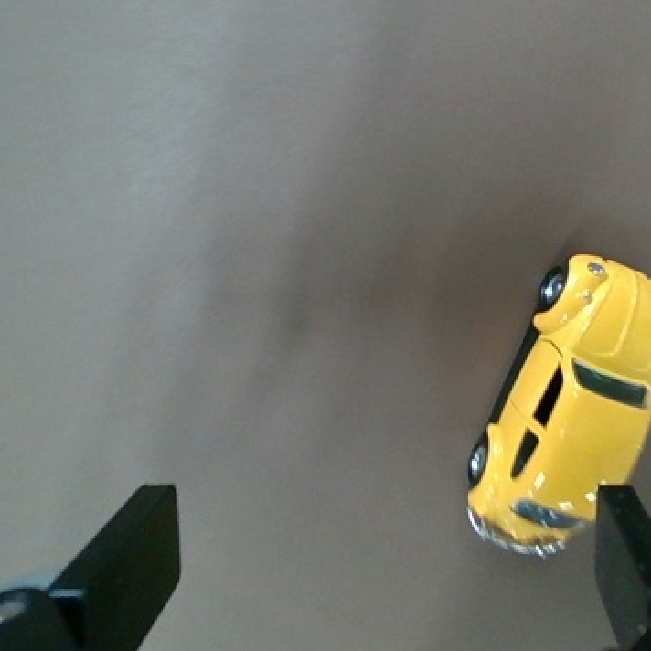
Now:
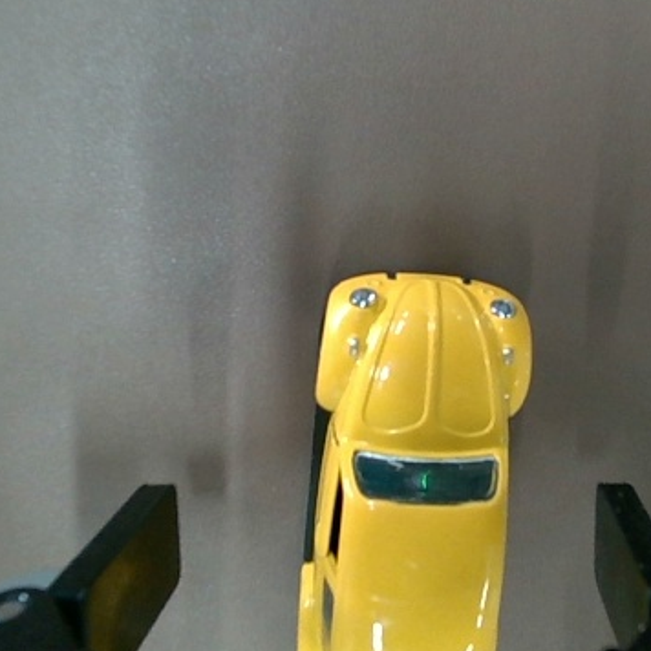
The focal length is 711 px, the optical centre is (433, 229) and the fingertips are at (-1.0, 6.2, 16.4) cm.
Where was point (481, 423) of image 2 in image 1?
[644, 364]
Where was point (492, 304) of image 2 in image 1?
out of view
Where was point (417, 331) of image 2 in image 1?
[624, 300]
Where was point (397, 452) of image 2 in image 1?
[595, 366]
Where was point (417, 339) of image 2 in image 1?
[623, 304]
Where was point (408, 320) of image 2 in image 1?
[620, 292]
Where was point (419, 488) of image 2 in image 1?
[606, 389]
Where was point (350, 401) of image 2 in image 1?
[573, 329]
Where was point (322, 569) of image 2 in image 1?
[524, 424]
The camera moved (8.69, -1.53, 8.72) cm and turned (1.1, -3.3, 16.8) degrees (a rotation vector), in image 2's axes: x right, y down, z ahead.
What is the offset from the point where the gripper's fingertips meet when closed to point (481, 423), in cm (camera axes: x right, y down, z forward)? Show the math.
In image 1: (644, 364)
Lens distortion: small
Without the rotation = (644, 364) rotated by (-1.1, 3.3, -16.8) degrees = (723, 306)
Parallax in x = 723 - 481 = 242 px
Pixels from centre = 723 - 433 = 290 px
Depth = (focal length * move right - pixels from centre * move ahead) / parallax = (711 * 8.69 - 290 * 8.72) / 242 = (6178.59 - 2528.8) / 242 = 3649.79 / 242 = 15.1 cm
Right of the camera = (x - centre x) * depth / focal length = (481 - 433) * 15.1 / 711 = 1.0 cm
Down from the camera = (y - centre y) * depth / focal length = (423 - 229) * 15.1 / 711 = 4.1 cm
From the fingertips = (right, down, depth) - fingertips = (1.0, 4.1, 15.1) - (-1.0, 6.2, 16.4) = (2.0, -2.1, -1.3) cm
Would the fingertips close on that exact spot? no
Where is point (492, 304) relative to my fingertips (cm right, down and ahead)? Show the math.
In image 1: out of view, so can't triangulate
Depth ~ 15.9 cm
Right of the camera = (x - centre x) * depth / focal length = (492 - 433) * 15.9 / 711 = 1.3 cm
Down from the camera = (y - centre y) * depth / focal length = (304 - 229) * 15.9 / 711 = 1.7 cm
From the fingertips = (right, down, depth) - fingertips = (1.3, 1.7, 15.9) - (-1.0, 6.2, 16.4) = (2.3, -4.5, -0.5) cm
Would the fingertips close on that exact spot? no
